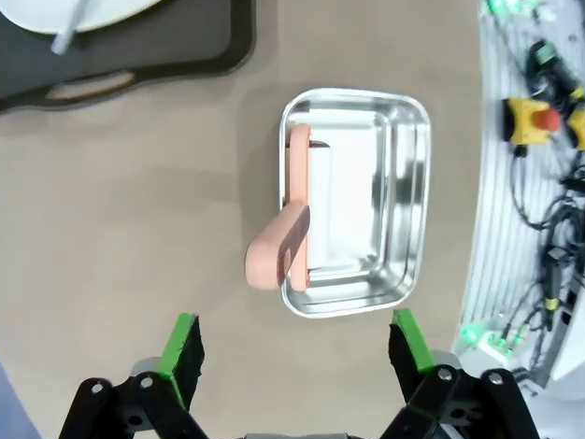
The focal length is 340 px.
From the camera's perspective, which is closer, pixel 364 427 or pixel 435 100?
pixel 435 100

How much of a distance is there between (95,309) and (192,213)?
0.146 m

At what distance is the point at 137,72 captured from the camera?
24.9 cm

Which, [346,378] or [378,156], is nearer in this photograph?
[378,156]

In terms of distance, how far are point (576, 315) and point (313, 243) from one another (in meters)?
0.895

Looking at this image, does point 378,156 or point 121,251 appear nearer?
point 121,251

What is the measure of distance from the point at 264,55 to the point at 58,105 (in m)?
0.181

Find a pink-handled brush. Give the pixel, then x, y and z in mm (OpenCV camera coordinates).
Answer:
[278, 253], at (-7, 15, 153)

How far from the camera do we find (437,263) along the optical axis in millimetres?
368

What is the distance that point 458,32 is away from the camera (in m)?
0.305

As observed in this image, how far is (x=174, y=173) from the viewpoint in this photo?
28.5 centimetres

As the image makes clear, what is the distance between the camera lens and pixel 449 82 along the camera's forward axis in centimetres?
31.8

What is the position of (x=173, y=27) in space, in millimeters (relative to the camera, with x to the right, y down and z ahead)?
(-103, -167, 249)

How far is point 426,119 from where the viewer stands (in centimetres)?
26.0

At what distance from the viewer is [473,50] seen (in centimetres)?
31.4

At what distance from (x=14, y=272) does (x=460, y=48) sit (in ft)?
1.757

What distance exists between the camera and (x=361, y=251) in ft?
1.116

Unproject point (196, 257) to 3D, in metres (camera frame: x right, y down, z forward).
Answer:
(-0.089, 0.035, 0.307)

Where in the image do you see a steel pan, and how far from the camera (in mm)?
(418, 211), 288 mm
